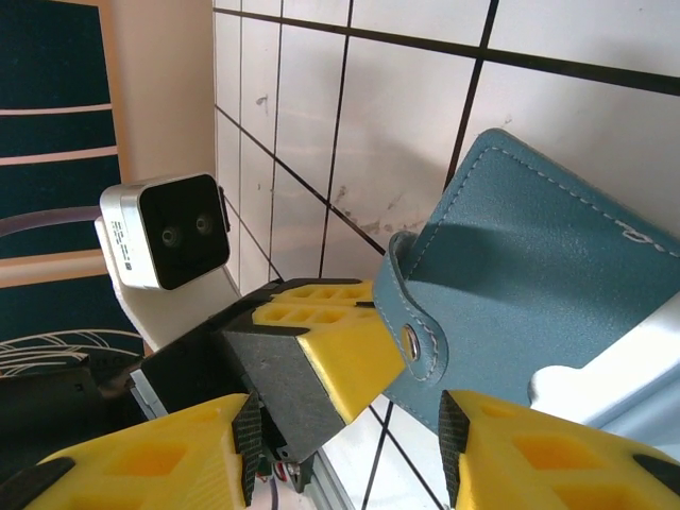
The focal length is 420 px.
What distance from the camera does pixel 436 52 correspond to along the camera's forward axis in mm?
169

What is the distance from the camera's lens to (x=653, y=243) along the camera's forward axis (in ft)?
0.319

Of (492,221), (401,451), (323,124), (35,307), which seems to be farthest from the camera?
(35,307)

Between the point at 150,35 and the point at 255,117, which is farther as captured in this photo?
the point at 150,35

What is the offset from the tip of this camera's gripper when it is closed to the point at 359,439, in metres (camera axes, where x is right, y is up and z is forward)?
(0.011, -0.086, 0.187)

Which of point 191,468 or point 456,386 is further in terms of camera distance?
point 456,386

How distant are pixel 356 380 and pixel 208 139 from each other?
51.7 cm

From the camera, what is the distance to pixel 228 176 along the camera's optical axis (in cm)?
49.2

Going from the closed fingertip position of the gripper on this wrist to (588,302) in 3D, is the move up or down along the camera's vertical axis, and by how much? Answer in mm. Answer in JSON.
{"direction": "up", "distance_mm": 23}

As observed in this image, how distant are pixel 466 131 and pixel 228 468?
14.0 centimetres

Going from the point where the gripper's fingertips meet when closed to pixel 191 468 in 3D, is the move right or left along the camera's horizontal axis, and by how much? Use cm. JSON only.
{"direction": "left", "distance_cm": 2.4}

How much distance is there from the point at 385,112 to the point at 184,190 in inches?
4.02

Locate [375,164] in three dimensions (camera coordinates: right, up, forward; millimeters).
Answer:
(19, 50, 219)

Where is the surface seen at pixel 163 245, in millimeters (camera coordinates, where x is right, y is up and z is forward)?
(-69, 5, 164)

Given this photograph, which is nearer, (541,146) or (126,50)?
(541,146)

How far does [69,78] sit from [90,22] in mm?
67

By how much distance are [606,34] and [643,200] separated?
0.046 metres

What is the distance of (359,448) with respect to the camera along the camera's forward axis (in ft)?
0.926

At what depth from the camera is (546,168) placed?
0.105 m

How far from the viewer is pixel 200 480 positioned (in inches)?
2.42

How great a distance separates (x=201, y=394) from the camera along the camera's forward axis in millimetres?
160

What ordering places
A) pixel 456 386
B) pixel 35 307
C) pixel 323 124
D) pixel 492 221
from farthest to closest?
pixel 35 307, pixel 323 124, pixel 456 386, pixel 492 221

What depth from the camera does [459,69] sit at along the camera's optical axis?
0.160m

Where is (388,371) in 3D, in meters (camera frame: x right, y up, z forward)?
(0.017, -0.038, 0.143)

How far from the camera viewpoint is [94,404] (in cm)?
19.1

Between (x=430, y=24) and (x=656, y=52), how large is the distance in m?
0.090

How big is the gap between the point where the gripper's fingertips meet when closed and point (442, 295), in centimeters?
5.4
